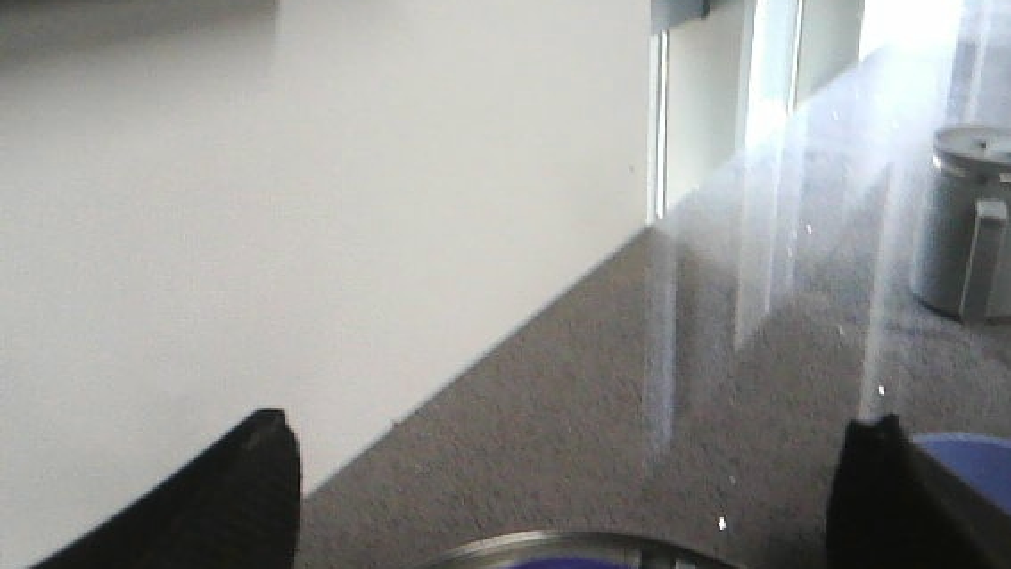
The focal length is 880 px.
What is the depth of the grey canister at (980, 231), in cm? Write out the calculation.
Physical span ≈ 14.8 cm
Opposite edges: (965, 320), (999, 129)
Span in the image = √((999 - 965)² + (320 - 129)²) = 194 px
Depth = focal length · physical span / span in the image = 880 · 14.8 / 194 = 67.1 cm
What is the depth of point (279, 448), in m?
0.104
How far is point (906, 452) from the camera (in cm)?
9.8
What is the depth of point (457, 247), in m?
0.573
